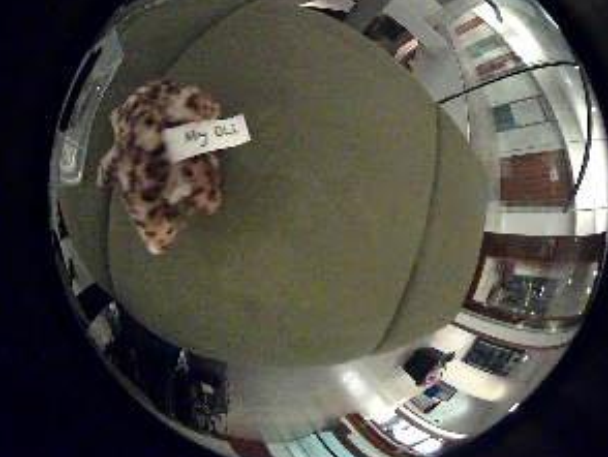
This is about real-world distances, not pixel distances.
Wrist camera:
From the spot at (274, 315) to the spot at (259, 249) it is 10.3 cm.
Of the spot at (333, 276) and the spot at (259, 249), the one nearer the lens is the spot at (259, 249).
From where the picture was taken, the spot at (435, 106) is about 23.6 cm away.
